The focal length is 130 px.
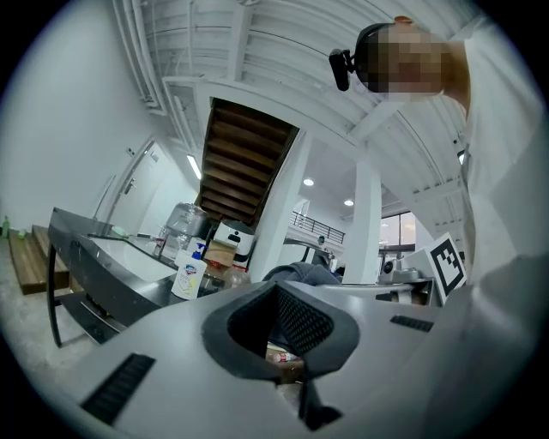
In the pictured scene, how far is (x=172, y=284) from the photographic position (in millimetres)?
407

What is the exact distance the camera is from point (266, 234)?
4.910 feet

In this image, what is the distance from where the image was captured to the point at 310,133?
149.6 cm

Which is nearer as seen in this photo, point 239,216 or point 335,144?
point 335,144

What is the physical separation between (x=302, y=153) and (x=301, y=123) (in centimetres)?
45.8

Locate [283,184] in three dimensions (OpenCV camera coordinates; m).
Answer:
(0.120, -0.447, 1.651)

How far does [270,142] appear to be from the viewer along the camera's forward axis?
5.989 feet

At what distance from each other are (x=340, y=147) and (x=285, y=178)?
2.899ft

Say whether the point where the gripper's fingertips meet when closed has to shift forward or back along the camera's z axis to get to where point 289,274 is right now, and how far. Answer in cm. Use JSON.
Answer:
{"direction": "forward", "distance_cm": 4.3}

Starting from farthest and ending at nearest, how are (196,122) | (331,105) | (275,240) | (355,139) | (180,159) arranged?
1. (180,159)
2. (196,122)
3. (355,139)
4. (331,105)
5. (275,240)

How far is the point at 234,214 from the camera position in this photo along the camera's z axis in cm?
284.9

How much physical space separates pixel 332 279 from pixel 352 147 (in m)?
1.921

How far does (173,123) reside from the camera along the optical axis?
5.726 ft

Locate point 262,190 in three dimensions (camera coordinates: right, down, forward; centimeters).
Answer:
(-21.4, -53.4, 240.0)

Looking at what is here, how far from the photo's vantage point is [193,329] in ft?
0.171

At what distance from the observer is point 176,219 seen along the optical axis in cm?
155.1

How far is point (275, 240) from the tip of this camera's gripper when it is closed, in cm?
100.2

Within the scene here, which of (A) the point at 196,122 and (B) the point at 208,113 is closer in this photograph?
(B) the point at 208,113

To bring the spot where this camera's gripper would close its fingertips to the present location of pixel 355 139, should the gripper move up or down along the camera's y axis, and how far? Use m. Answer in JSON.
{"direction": "up", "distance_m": 1.117}

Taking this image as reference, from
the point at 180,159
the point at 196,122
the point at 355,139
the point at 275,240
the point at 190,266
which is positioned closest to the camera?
the point at 190,266

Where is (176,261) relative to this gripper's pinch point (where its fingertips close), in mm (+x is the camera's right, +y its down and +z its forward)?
(-574, 191, 517)

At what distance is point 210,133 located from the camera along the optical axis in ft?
5.731

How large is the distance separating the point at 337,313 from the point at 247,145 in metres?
2.268

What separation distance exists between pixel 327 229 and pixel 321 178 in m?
3.463

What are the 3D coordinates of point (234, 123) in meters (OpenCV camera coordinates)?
(-0.612, -1.486, 1.688)

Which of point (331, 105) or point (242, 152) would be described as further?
point (242, 152)

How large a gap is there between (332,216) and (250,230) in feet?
21.388
